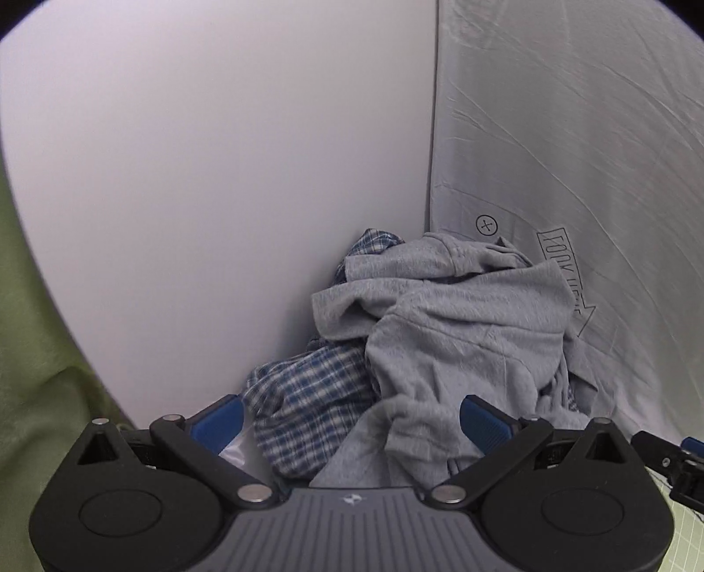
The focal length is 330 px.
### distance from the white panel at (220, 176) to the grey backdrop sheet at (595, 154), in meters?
I'd say 0.336 m.

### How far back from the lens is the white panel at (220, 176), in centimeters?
Estimated at 15.7 cm.

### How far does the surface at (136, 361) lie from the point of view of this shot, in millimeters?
Approximately 163 mm.

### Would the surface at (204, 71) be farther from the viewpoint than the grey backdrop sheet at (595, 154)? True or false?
False

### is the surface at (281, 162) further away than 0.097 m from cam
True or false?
True

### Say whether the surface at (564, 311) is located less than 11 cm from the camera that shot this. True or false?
False

